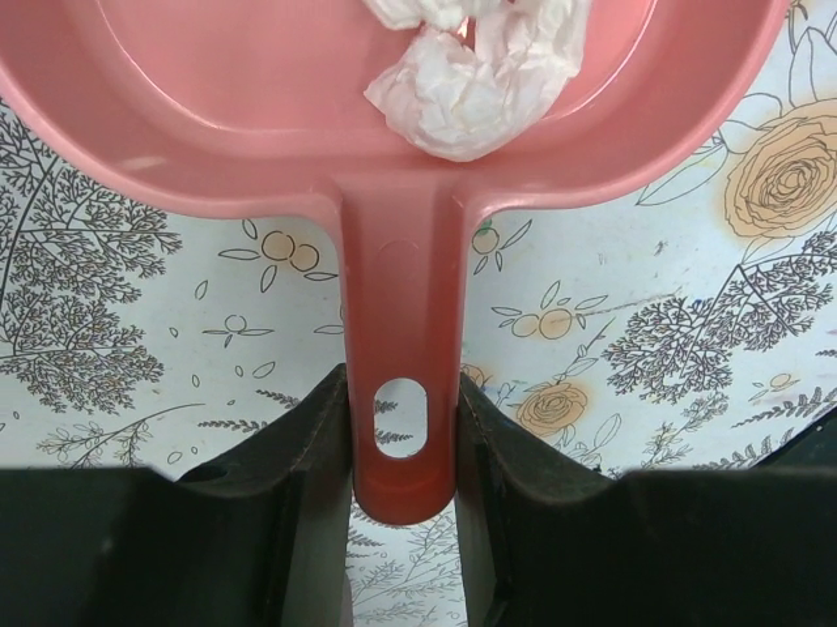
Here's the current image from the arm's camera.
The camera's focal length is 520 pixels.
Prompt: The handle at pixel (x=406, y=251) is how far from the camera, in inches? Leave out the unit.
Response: 4.1

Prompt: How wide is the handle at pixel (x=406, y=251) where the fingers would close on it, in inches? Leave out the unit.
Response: 1.0

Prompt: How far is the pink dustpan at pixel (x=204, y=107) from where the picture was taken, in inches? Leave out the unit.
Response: 4.4

